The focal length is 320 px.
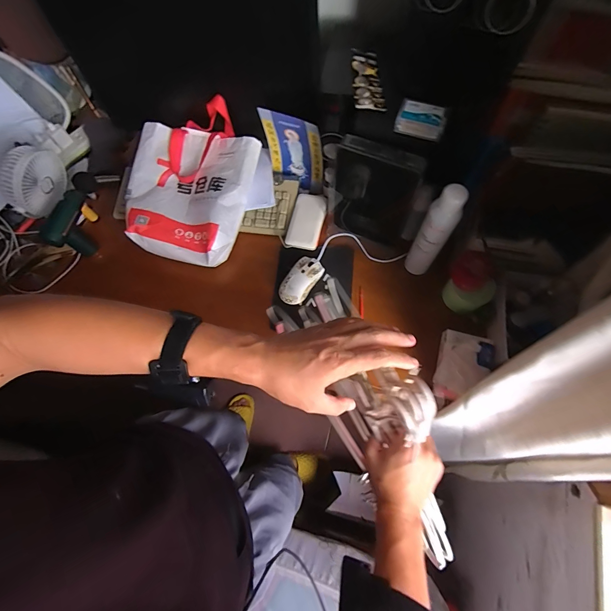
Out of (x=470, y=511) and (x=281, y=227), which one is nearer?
(x=281, y=227)

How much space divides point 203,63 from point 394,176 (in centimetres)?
50.7

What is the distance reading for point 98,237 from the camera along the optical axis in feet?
2.798

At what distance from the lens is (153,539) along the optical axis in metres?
0.282

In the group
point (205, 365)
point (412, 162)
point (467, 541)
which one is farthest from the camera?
point (467, 541)

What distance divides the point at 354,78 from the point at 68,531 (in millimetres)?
745

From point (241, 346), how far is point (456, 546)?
940mm

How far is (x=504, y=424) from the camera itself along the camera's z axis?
1.696ft

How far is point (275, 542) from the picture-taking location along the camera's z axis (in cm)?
53.7

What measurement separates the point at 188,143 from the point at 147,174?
0.124m

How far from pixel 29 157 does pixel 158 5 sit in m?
0.406

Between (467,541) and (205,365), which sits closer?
(205,365)

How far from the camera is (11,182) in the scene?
685mm

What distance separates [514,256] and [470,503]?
0.700m

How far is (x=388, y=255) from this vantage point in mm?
761

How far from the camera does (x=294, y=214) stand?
30.60 inches

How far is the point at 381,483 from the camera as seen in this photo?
1.302ft

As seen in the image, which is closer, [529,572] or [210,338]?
[210,338]

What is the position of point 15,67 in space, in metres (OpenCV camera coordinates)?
(-0.746, -0.612, 0.823)

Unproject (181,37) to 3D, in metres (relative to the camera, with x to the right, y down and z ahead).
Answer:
(-0.264, -0.570, 0.682)

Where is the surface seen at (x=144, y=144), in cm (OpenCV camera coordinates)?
(-38.5, -38.5, 76.7)

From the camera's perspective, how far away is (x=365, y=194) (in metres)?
0.851

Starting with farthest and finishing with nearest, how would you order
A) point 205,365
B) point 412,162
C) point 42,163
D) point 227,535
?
point 42,163, point 412,162, point 227,535, point 205,365
